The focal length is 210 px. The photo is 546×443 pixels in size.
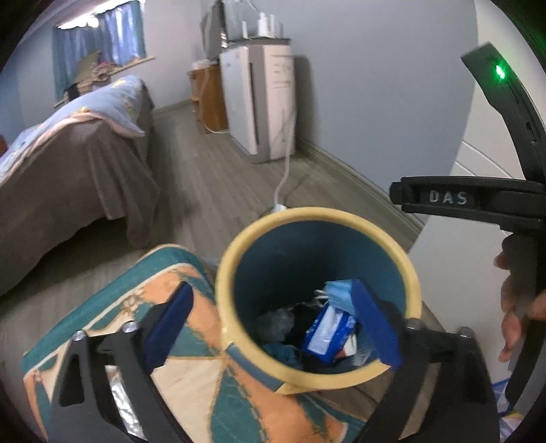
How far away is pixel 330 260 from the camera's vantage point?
0.368m

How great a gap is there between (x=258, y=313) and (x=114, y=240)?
66.4 cm

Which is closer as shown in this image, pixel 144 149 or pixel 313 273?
pixel 313 273

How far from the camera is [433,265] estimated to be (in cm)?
38.7

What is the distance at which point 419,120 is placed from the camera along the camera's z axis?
42.6 cm

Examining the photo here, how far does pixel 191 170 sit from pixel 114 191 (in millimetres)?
524

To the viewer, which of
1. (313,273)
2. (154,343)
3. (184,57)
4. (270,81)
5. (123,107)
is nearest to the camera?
(154,343)

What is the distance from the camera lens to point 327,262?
0.372 meters

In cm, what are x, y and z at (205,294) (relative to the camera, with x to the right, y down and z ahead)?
(-9.3, 9.6, 26.8)

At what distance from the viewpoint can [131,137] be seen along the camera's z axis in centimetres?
52.7

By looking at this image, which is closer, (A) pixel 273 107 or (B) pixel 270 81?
(B) pixel 270 81

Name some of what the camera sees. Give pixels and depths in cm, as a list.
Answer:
- light blue face mask (338, 295): 33.4 cm
- patterned teal-and-orange rug (191, 385): 17.1 cm

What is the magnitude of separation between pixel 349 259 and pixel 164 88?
10.212 ft

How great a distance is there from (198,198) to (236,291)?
64.0 centimetres

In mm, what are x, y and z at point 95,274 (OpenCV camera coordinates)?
(-644, 178, 541)

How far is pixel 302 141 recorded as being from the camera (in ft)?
3.270

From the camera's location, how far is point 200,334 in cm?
21.7

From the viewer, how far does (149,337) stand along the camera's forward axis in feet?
0.205
